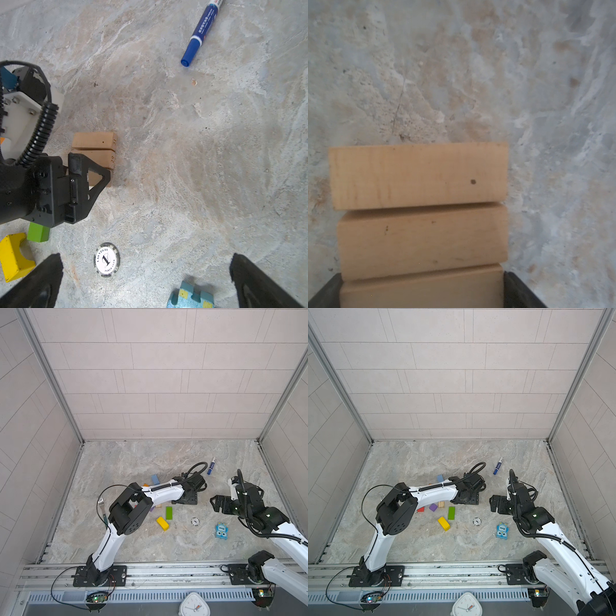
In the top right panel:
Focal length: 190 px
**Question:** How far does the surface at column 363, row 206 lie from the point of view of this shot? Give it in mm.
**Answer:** 72 mm

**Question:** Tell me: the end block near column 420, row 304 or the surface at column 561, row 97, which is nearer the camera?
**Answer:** The end block near column 420, row 304

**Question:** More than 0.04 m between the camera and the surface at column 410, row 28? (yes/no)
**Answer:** Yes

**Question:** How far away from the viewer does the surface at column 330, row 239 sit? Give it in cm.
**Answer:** 8.0 cm

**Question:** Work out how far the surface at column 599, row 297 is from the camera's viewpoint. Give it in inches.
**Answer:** 5.0 in

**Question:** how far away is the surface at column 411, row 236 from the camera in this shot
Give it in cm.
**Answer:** 7.8 cm

